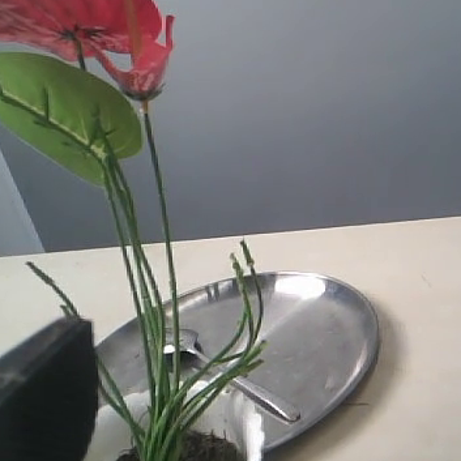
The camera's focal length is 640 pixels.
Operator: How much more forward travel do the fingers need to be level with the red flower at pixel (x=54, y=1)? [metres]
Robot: 0.244 metres along the approach axis.
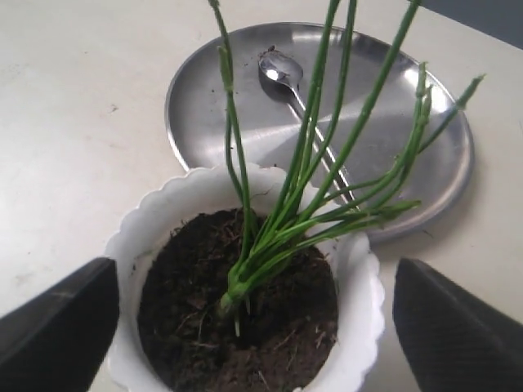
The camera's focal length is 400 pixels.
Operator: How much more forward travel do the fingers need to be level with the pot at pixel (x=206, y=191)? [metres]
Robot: 0.091 metres along the approach axis.
